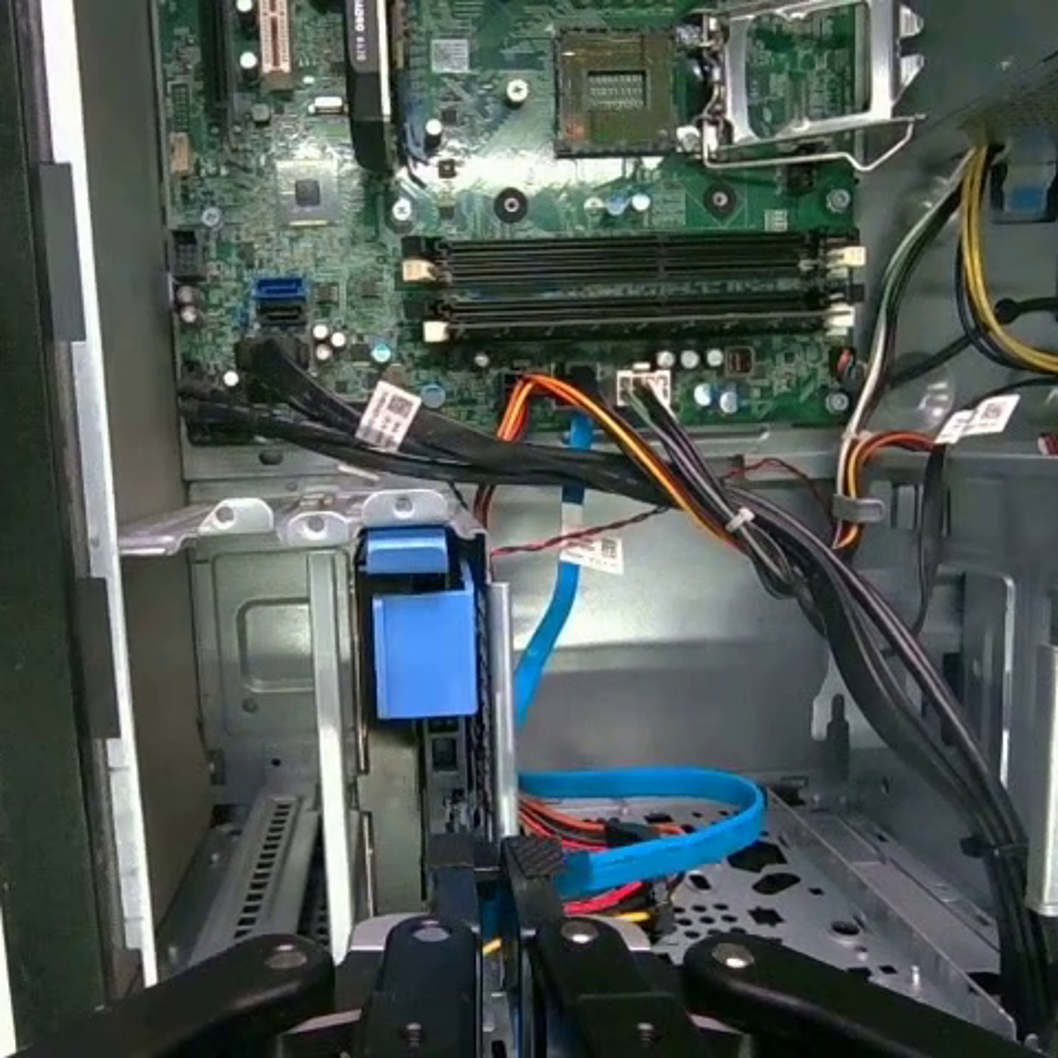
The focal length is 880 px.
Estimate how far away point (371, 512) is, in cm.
17.8
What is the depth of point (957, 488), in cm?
26.6
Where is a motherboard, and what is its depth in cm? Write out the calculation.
Location: (461, 197)
Edge pixels: (168, 213), (854, 213)
Apparent size = 854 - 168 = 686 px
Actual size ~ 24.7 cm
Distance from the camera = focal length * actual size / apparent size = 880 * 24.7 / 686 = 31.7 cm
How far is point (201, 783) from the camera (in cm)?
31.8
